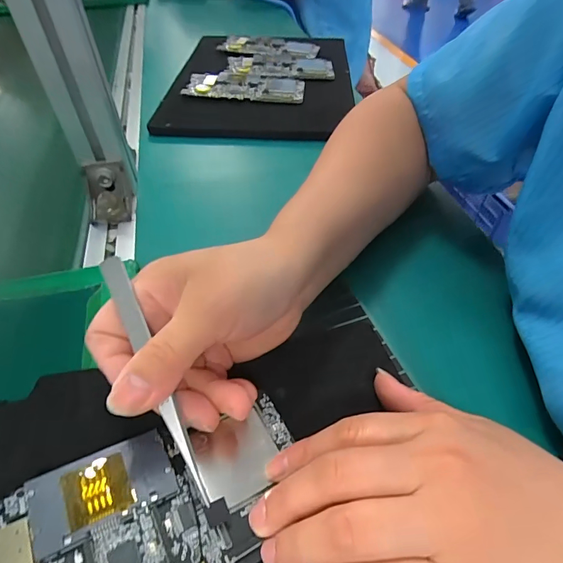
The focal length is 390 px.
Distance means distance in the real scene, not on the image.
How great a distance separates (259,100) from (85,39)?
0.238 m

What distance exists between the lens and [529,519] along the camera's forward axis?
13.2cm

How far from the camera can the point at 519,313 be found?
249 mm

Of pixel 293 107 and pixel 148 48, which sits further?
pixel 148 48

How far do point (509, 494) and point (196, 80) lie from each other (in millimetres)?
546

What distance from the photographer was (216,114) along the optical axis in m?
0.472

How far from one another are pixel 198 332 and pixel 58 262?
7.581 ft

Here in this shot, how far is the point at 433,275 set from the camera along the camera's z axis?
30.0 centimetres

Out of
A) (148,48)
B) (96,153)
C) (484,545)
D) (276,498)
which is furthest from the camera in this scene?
(148,48)

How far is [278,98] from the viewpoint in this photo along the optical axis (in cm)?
49.5

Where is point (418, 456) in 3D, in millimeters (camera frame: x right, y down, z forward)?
(53, 68, 149)

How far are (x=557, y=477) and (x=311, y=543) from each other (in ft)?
0.325

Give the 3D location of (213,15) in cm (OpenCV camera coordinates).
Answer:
(-14.5, -57.1, 84.0)

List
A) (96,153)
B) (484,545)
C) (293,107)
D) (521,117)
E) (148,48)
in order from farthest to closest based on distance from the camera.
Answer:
(148,48) > (293,107) > (96,153) > (521,117) > (484,545)

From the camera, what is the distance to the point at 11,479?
0.174 meters

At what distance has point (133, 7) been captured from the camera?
31.67 inches

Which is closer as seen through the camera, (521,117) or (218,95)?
(521,117)

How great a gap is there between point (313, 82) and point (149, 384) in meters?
0.494

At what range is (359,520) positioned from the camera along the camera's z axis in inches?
5.44

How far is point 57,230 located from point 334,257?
83.69 inches

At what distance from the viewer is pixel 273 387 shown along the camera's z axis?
9.02 inches

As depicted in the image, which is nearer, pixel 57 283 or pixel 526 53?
pixel 526 53

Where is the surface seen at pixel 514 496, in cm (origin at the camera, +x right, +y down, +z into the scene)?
(8.3, 7.6, 13.6)
